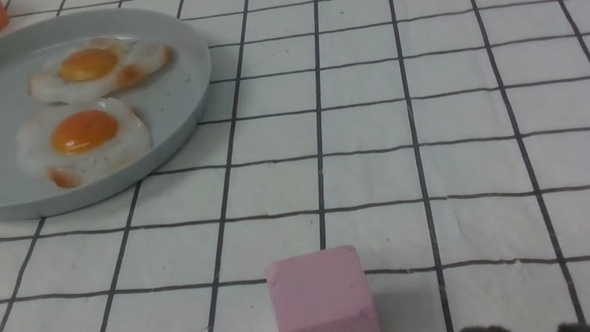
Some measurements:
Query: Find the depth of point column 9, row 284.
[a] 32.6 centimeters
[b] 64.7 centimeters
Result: [a] 32.6 centimeters
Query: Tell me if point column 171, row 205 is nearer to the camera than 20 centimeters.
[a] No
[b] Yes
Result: [a] No
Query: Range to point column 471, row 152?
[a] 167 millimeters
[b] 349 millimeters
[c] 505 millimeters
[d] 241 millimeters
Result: [b] 349 millimeters
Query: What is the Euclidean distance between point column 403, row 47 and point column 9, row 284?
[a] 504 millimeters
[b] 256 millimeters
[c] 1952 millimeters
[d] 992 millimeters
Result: [b] 256 millimeters
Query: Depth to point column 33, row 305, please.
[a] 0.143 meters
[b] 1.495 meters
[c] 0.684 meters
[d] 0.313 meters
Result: [d] 0.313 meters
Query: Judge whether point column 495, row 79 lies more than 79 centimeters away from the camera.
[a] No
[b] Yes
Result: [a] No
